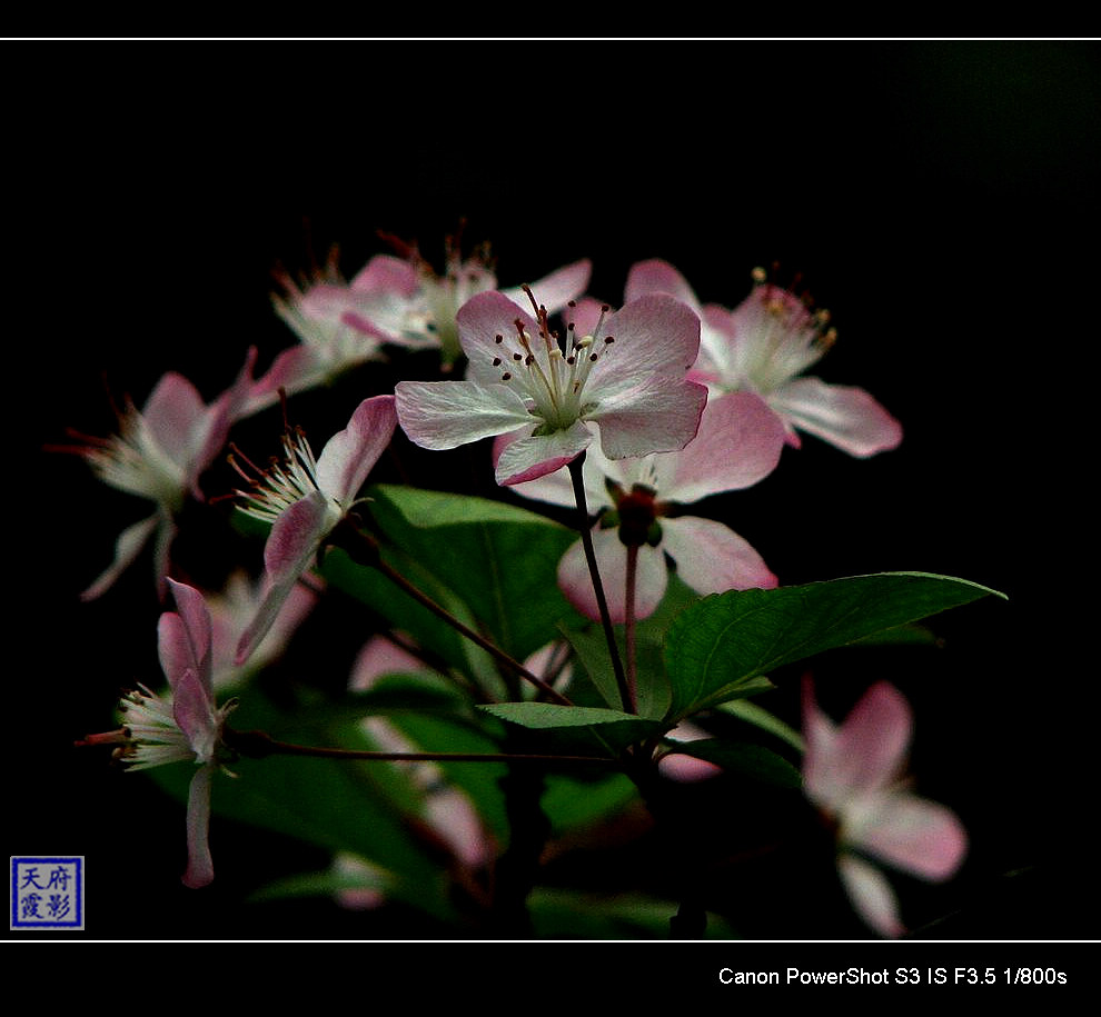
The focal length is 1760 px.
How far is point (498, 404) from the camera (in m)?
0.223
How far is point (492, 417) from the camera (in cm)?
22.1
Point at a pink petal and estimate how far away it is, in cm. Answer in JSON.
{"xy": [285, 562], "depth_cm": 21.2}
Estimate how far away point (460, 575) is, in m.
0.252
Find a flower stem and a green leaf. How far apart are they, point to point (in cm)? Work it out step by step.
Flower stem: pixel (289, 748), depth ≈ 22.1 cm
Green leaf: pixel (792, 629), depth ≈ 20.8 cm
Gap in the image plane ≈ 6.3 cm
Depth gap = 22.1 − 20.8 = 1.3 cm
Straight-line distance = √(gap in the image plane² + depth gap²) = √(6.3² + 1.3²) = 6.4 cm
